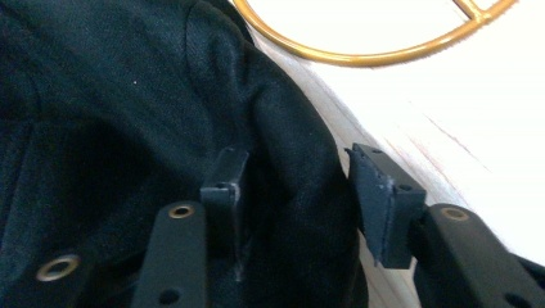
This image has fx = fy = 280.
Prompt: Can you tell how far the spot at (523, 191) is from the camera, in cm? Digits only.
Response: 11.4

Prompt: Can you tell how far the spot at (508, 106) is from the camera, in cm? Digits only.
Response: 11.8

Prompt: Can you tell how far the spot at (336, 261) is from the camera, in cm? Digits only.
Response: 8.7

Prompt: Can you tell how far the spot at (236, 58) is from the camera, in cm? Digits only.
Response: 9.6

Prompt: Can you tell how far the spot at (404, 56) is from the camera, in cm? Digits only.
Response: 12.9

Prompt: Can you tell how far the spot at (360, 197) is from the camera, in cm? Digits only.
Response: 9.2

